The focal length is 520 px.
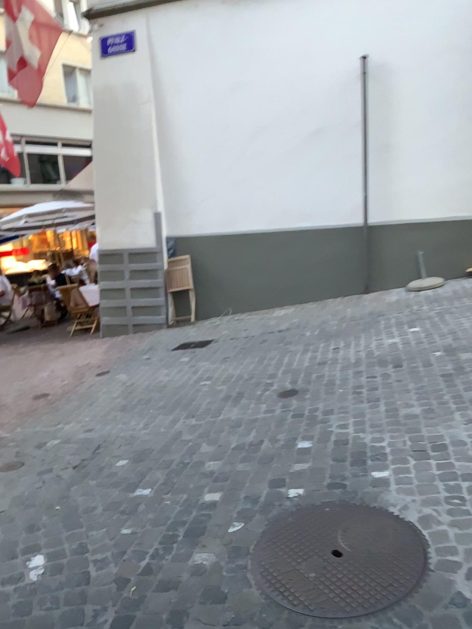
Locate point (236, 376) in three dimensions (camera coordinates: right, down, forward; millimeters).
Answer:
(9, 609, 4672)

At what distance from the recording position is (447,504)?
2299mm

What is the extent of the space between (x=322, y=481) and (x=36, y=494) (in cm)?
163

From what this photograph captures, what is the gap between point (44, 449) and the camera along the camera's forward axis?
148 inches

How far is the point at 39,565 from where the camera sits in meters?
2.29

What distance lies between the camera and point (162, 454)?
332 centimetres

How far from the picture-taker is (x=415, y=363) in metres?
4.02

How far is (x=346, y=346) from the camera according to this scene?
4816 mm

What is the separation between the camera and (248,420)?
3650 millimetres

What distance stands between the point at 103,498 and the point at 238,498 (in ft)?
2.50

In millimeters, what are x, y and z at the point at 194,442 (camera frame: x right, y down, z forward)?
(-267, 883, 3439)

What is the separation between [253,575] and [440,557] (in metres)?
0.72

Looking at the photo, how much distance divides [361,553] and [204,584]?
0.64 m

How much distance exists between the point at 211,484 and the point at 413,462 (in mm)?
1061

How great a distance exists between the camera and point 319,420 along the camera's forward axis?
3414 millimetres

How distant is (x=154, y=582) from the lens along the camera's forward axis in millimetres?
2115

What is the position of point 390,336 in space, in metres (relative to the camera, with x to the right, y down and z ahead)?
(1.43, 0.27, 4.80)
